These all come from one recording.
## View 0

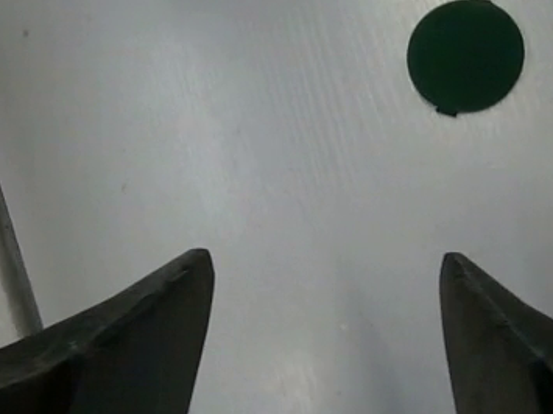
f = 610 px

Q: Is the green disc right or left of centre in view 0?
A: Right.
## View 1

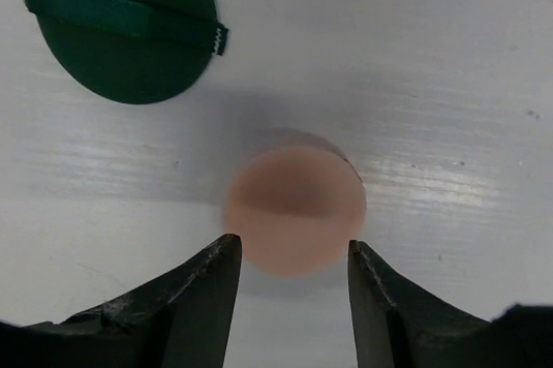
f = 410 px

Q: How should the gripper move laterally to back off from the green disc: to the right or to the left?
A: Right.
